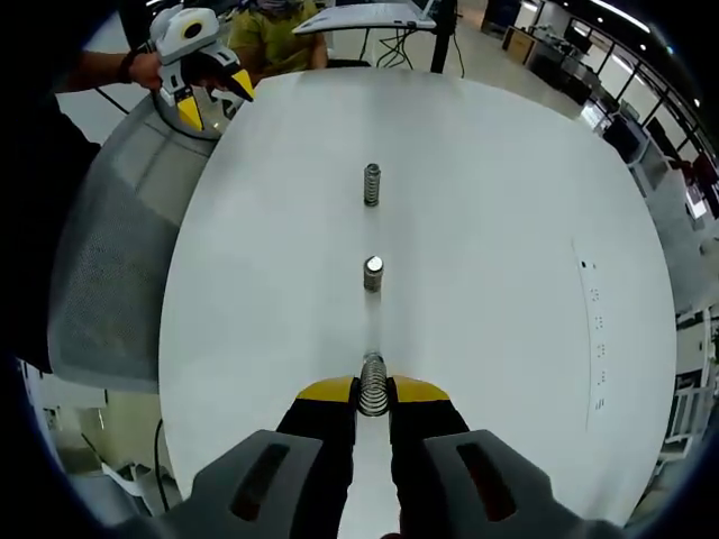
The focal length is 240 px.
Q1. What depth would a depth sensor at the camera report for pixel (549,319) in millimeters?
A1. 225 mm

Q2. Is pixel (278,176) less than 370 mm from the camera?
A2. Yep

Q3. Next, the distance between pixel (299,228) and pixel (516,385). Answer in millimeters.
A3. 296 mm

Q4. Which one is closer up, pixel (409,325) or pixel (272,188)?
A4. Pixel (409,325)

